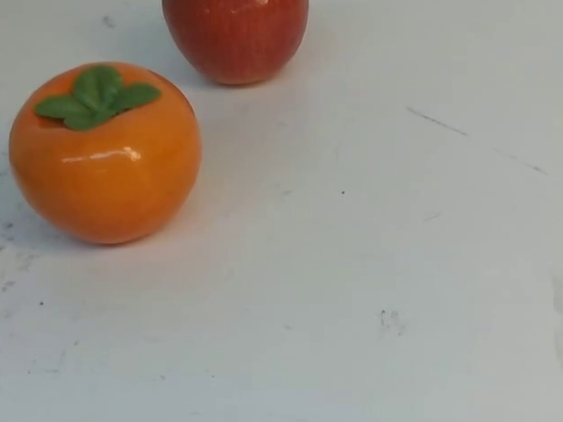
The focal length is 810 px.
Query: Planning a pinch grasp: is the persimmon narrower than the 0.04 m finger gap?
Result: No.
Query: What is the distance between the camera and the persimmon? (Unit: meters) Round it.
Result: 0.33 m.
